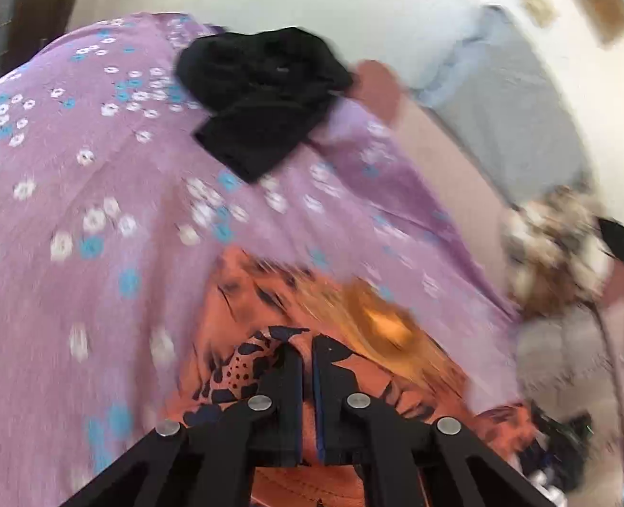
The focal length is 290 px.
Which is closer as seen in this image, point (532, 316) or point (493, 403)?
point (493, 403)

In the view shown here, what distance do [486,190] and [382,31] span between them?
1.586 ft

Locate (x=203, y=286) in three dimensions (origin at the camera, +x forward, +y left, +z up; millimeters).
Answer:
(260, 102, -31)

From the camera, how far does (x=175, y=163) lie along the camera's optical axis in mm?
311

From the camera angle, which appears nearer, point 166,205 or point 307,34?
point 166,205

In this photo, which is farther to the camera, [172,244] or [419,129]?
[419,129]

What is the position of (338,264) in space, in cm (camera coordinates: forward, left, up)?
(40.4, -3.7, -1.5)

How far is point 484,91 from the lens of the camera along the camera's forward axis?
1.762 ft

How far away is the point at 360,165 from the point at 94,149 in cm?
44.1

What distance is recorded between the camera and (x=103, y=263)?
0.21 metres

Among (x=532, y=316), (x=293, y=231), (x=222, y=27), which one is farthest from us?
(x=532, y=316)

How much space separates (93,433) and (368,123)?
0.58 meters

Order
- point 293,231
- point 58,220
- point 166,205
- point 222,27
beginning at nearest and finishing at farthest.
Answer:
point 58,220
point 166,205
point 293,231
point 222,27

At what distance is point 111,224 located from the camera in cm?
22.8

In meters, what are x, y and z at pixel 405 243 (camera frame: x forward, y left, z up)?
(0.554, -0.183, 0.022)

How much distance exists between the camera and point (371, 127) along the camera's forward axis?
0.50m

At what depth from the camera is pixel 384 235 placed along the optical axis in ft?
1.71

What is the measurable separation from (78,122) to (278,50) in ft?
1.28

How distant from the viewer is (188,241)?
0.27 meters

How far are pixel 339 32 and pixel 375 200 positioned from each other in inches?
18.21

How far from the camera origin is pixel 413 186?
21.49 inches

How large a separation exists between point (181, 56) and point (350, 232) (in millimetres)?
408

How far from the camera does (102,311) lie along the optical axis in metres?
0.19
